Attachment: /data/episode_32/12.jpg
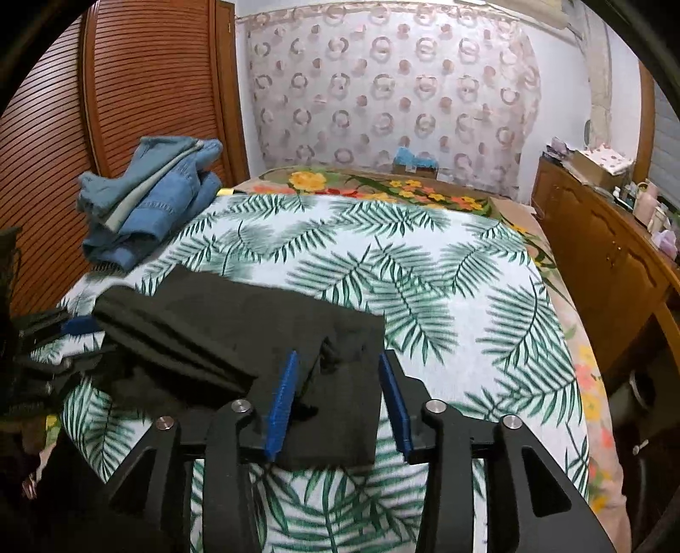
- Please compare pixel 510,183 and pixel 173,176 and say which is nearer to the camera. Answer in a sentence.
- Pixel 173,176 is closer.
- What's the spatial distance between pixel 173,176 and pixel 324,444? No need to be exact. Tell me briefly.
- Estimated: 0.41 meters.
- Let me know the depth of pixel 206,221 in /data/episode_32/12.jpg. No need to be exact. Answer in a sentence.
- The camera is 0.38 meters from pixel 206,221 in /data/episode_32/12.jpg.
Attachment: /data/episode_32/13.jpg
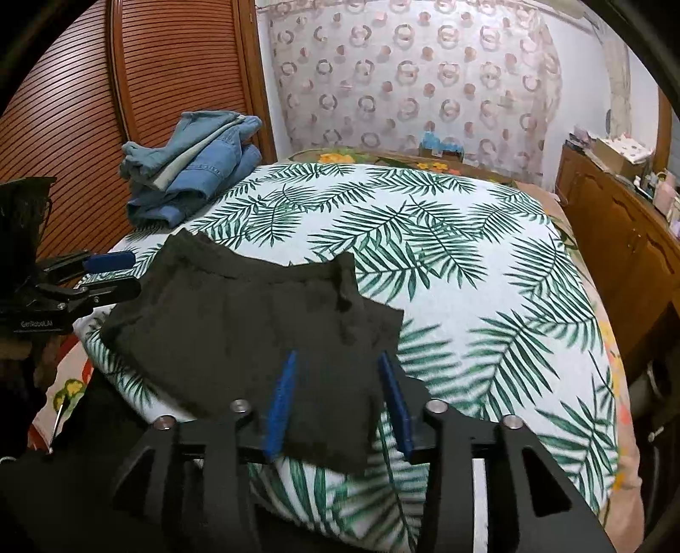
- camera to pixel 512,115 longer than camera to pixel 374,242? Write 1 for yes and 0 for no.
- 1
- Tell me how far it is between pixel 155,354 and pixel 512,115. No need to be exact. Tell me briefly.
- Around 2.22 meters.
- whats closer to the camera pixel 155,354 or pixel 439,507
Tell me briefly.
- Pixel 439,507, it seems.
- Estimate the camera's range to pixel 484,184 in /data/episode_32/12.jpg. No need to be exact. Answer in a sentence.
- Pixel 484,184 in /data/episode_32/12.jpg sits about 1.68 meters away.
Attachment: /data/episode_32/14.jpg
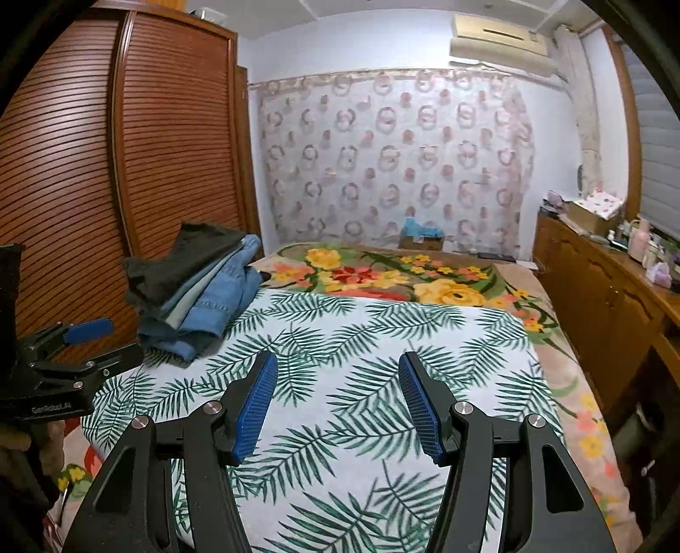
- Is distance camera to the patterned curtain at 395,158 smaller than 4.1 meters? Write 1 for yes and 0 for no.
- 1
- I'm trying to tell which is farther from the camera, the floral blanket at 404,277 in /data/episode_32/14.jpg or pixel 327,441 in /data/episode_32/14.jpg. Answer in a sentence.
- That's the floral blanket at 404,277 in /data/episode_32/14.jpg.
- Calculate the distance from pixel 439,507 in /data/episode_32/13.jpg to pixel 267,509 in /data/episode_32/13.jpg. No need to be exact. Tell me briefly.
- Just about 0.11 meters.
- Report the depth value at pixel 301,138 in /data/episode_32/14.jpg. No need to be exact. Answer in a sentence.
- It's about 1.94 meters away.
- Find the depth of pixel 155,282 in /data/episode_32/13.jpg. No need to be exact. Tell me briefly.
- Looks like 0.19 meters.
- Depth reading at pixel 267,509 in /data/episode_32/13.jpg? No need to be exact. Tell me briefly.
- 0.10 meters.
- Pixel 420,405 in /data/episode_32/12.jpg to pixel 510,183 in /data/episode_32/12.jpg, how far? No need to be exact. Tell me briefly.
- Around 2.17 meters, point to point.
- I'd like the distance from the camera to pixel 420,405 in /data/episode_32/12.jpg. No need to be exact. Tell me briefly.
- Roughly 0.08 meters.
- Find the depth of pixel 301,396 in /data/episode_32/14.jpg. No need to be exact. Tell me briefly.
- Approximately 0.31 meters.
